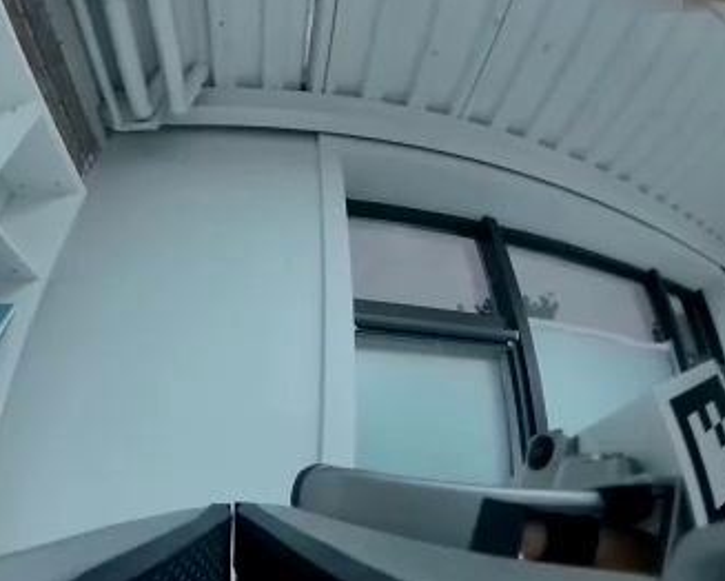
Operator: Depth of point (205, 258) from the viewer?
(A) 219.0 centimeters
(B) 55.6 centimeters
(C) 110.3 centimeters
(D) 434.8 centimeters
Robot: (C) 110.3 centimeters
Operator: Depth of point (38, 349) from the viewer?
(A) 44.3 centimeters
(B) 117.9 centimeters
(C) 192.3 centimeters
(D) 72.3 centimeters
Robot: (D) 72.3 centimeters
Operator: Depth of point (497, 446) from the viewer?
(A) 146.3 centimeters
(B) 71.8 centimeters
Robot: (A) 146.3 centimeters
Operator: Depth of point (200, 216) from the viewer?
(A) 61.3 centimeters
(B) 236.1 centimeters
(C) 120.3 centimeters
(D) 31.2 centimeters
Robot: (C) 120.3 centimeters
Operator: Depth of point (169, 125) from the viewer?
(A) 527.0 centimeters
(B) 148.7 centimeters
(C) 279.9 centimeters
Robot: (B) 148.7 centimeters
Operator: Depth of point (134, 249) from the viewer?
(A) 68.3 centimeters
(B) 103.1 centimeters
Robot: (B) 103.1 centimeters
